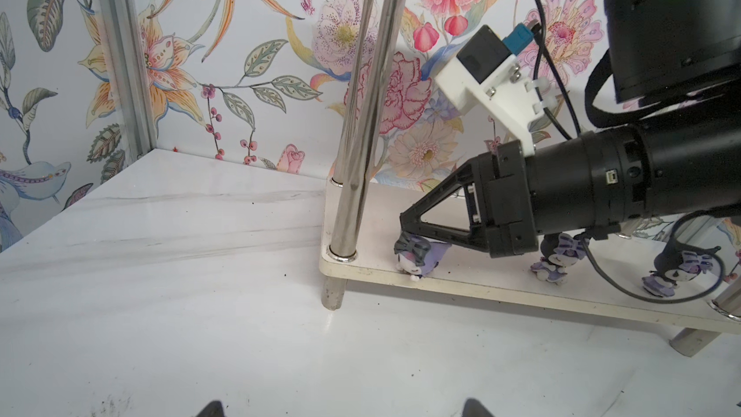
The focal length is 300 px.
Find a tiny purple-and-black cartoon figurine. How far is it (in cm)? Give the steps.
Pixel: (420, 253)
Edge pixels: (394, 252), (438, 263)
Span in pixels = sqrt((438 - 394)^2 + (263 - 252)^2) = 45 px
True span: about 4.3 cm
Distance from the camera = focal length * true span / span in pixels = 300 * 4.3 / 45 = 28.7 cm
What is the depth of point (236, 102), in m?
0.554
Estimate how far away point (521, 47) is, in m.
0.205
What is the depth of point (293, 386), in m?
0.247
